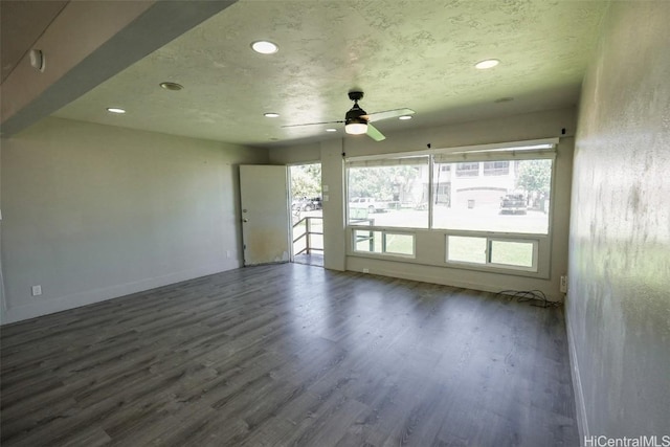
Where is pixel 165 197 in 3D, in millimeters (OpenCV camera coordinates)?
(-2843, -440, 5020)

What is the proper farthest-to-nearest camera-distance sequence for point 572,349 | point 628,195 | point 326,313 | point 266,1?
point 326,313 → point 572,349 → point 266,1 → point 628,195

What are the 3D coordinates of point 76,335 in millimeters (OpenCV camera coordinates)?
(-2818, 1223, 3260)

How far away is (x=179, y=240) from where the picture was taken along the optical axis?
5.24 m

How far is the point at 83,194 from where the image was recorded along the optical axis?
4113mm

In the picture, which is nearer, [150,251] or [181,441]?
[181,441]

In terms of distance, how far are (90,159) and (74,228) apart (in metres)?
0.98

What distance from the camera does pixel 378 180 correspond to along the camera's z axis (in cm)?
536

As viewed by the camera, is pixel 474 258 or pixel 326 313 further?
pixel 474 258

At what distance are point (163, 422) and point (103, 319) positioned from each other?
2412 mm

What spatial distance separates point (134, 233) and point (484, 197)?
534cm

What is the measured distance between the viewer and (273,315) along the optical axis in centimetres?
369

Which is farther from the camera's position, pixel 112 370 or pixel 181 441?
pixel 112 370

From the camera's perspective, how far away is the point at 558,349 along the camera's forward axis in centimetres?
277

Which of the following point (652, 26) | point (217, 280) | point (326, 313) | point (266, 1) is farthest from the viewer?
point (217, 280)

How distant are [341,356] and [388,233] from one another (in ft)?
9.78

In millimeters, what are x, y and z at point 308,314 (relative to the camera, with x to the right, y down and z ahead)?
(-330, 1126, 3689)

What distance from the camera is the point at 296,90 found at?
2.91 metres

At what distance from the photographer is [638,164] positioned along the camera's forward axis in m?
0.93

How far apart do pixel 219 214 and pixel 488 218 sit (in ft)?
15.7

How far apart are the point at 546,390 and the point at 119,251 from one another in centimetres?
538

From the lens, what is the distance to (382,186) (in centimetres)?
532

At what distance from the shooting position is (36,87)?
2.07m
